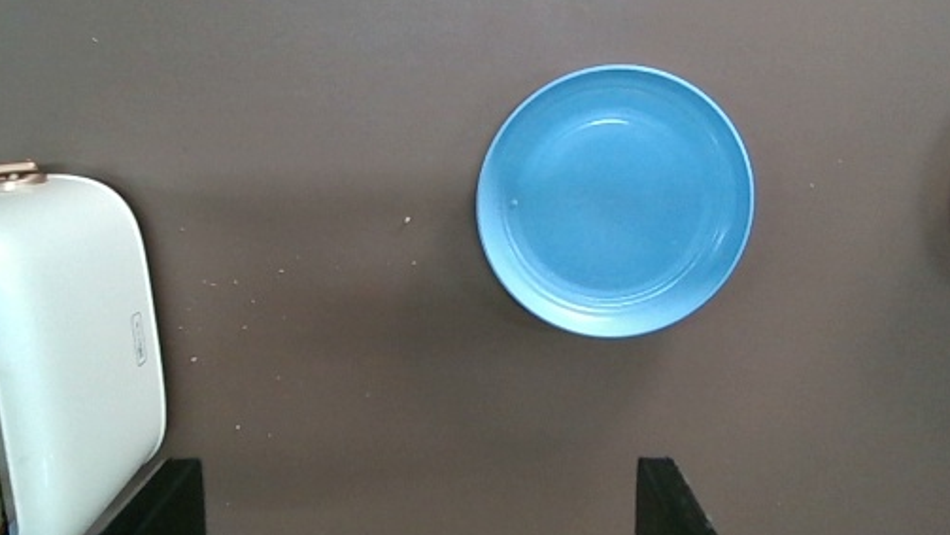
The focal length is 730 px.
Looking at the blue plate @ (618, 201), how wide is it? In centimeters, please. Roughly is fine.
20cm

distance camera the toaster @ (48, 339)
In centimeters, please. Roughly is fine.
41cm

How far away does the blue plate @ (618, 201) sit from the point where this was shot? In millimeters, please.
537mm

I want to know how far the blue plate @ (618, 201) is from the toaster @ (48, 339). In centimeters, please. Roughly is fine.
38cm

